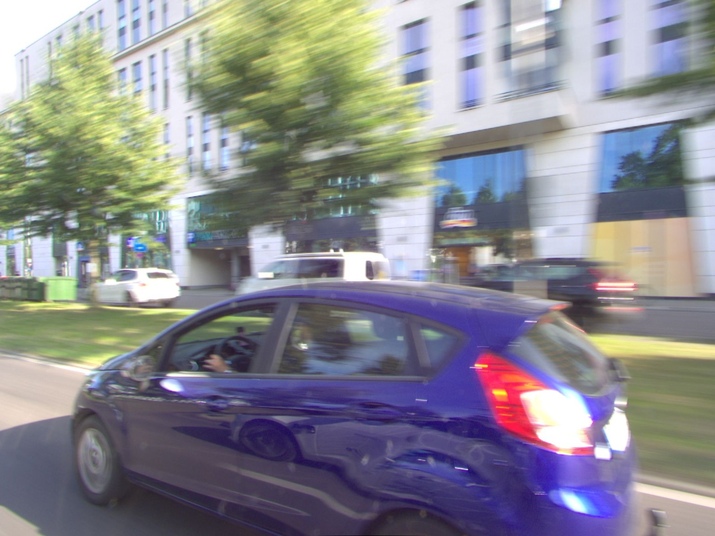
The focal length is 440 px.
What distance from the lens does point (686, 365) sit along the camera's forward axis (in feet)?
19.9

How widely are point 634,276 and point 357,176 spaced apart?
1452 cm

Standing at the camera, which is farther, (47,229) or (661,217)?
(661,217)

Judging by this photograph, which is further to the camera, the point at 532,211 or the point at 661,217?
the point at 661,217

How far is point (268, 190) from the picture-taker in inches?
374

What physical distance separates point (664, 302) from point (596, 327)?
431 inches

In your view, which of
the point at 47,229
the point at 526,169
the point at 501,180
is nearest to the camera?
the point at 526,169

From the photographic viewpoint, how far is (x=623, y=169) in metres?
18.3

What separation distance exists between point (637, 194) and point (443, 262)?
9129 mm

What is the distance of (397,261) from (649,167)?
39.2 feet

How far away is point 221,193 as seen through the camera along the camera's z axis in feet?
34.9

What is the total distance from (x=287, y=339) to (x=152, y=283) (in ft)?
55.6

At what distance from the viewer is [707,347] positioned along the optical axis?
725cm

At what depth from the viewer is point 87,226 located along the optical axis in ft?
53.2

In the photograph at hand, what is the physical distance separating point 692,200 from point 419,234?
1180 cm

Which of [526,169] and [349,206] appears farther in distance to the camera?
[349,206]

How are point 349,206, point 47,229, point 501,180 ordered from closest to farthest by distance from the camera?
1. point 349,206
2. point 47,229
3. point 501,180

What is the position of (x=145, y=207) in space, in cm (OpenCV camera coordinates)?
(-765, -207, 1605)

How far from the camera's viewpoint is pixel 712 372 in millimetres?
5636

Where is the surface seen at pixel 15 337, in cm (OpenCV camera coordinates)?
(-809, 160, 1058)

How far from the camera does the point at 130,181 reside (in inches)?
599

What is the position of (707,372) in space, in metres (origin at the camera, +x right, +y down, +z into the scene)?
(4.63, 1.33, 5.66)

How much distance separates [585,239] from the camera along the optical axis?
18921 millimetres
